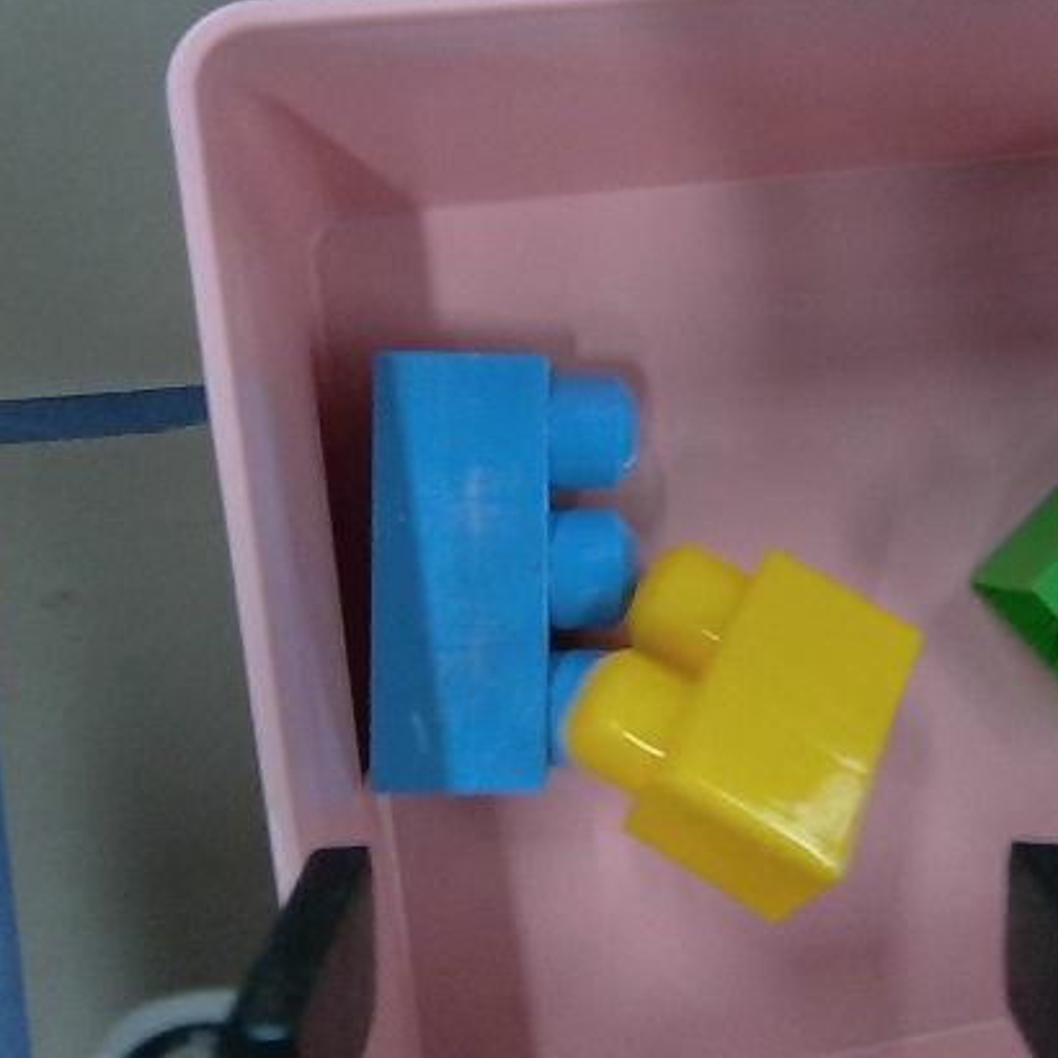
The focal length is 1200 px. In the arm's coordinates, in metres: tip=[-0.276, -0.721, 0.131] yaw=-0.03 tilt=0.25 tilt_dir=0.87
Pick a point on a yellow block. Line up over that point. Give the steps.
Yellow block: at (744, 710)
Spot straight below the gripper: (606, 760)
Error right in the picture ~ 0.027 m
Error up in the picture ~ 0.010 m
Picture right, in the arm's axes = (cos(yaw), sin(yaw)) = (cos(-0.03), sin(-0.03)) = (1.000, -0.030)
Picture up, in the arm's axes = (-sin(yaw), cos(yaw)) = (0.030, 1.000)
Move = error right * picture right + error up * picture up = 0.027 * (1.000, -0.030) + 0.010 * (0.030, 1.000) = (0.027, 0.009) m
New position = tip + move = (-0.276, -0.721) + (0.027, 0.009) = (-0.249, -0.712) m
Distance to move = sqrt(0.027**2 + 0.009**2) = 0.028 m
Already lined up (within 0.02 m)? 0.028 >= 0.02, so no
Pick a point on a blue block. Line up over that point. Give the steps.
Blue block: at (486, 568)
Spot straight below the gripper: (606, 760)
Error right in the picture ~ -0.023 m
Error up in the picture ~ 0.039 m
Picture right, in the arm's axes = (cos(yaw), sin(yaw)) = (cos(-0.03), sin(-0.03)) = (1.000, -0.030)
Picture up, in the arm's axes = (-sin(yaw), cos(yaw)) = (0.030, 1.000)
Move = error right * picture right + error up * picture up = -0.023 * (1.000, -0.030) + 0.039 * (0.030, 1.000) = (-0.022, 0.040) m
New position = tip + move = (-0.276, -0.721) + (-0.022, 0.040) = (-0.298, -0.681) m
Distance to move = sqrt((-0.022)**2 + 0.040**2) = 0.046 m
Already lined up (within 0.02 m)? 0.046 >= 0.02, so no
